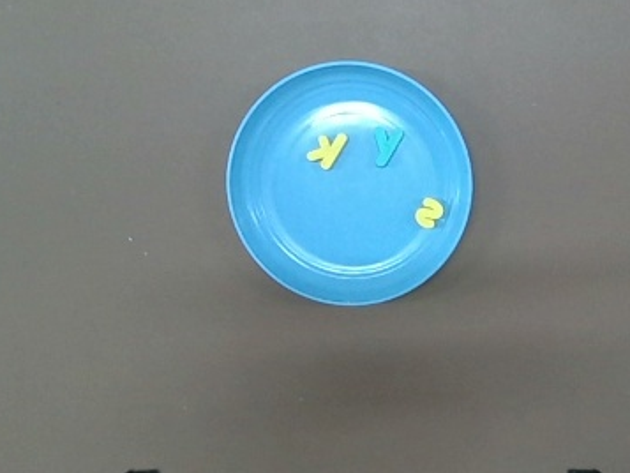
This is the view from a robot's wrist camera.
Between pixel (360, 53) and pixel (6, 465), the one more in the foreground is pixel (360, 53).
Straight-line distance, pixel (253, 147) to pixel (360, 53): twelve centimetres.
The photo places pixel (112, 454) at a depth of sixty-four centimetres.
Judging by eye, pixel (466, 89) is fifty-five centimetres from the camera.
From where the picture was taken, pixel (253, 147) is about fifty-seven centimetres away.
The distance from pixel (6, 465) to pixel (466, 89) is fifty-three centimetres.
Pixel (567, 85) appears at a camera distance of fifty-four centimetres.
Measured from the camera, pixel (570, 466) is fifty-eight centimetres away.
